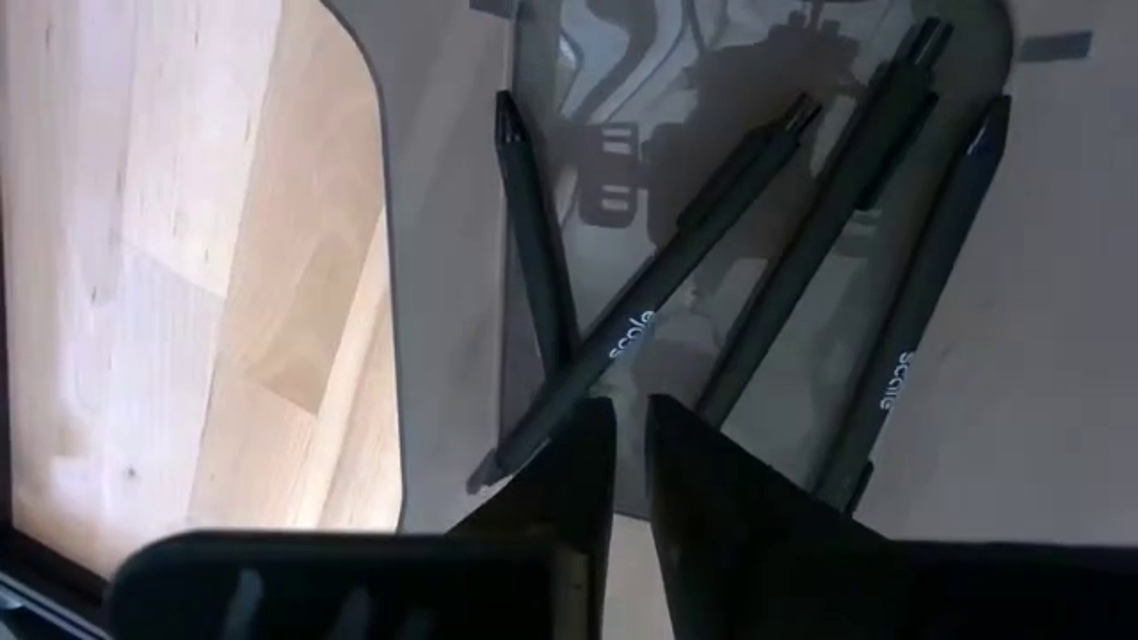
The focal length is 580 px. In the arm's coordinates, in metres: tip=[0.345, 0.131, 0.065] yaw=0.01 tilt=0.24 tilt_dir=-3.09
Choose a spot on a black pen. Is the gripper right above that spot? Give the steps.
Black pen: pixel (744, 175)
Where the gripper would land: (664, 307)
Gap right in the picture ≈ 0.019 m
Gap up in the picture ≈ 0.039 m
Picture right, in the arm's axes = (cos(yaw), sin(yaw)) = (cos(0.01), sin(0.01)) = (1.000, 0.010)
Picture up, in the arm's axes = (-sin(yaw), cos(yaw)) = (-0.010, 1.000)
Move = gap right * picture right + gap up * picture up = 0.019 * (1.000, 0.010) + 0.039 * (-0.010, 1.000) = (0.019, 0.039) m
Target = tip + move = (0.345, 0.131) + (0.019, 0.039) = (0.364, 0.170) m
Distance to move = sqrt(0.019^2 + 0.039^2) = 0.043 m
Lined up (within 0.02 m)? 0.043 >= 0.02, so no
